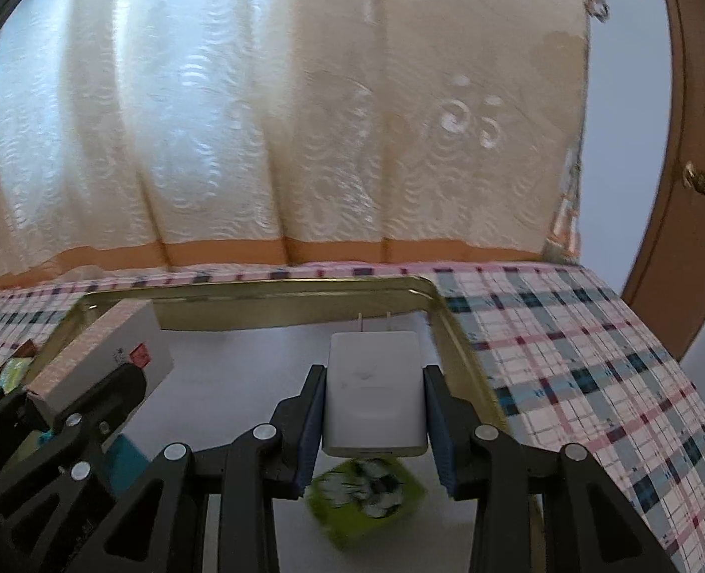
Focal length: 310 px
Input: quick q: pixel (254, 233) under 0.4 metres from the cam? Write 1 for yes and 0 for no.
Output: 1
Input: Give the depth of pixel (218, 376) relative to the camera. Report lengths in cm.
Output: I'd say 18.5 centimetres.
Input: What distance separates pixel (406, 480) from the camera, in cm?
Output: 10.5 centimetres.
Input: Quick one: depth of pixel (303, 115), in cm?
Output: 23.7 centimetres, roughly.
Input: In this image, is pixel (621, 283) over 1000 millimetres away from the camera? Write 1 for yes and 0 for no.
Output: 0
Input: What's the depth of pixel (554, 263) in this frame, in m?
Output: Pixel (554, 263) sits about 0.344 metres away.
